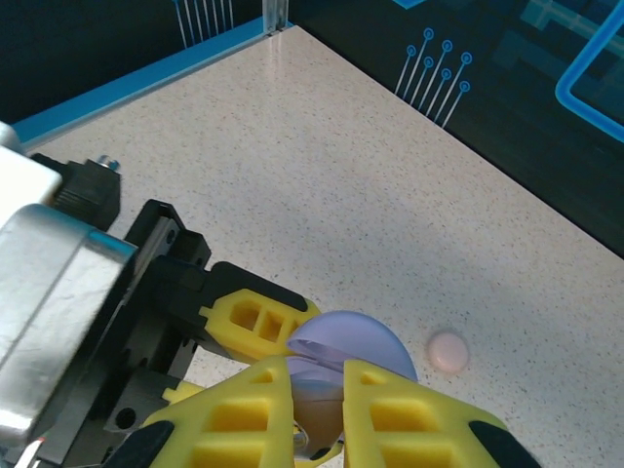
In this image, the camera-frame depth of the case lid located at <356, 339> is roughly 122 mm.
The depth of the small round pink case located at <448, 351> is 453 mm.
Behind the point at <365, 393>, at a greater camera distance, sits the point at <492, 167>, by 566 mm.
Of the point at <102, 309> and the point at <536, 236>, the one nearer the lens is the point at <102, 309>.
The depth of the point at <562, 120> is 527 mm.
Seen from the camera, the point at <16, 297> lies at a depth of 69 mm.
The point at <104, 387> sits 121 mm from the camera.
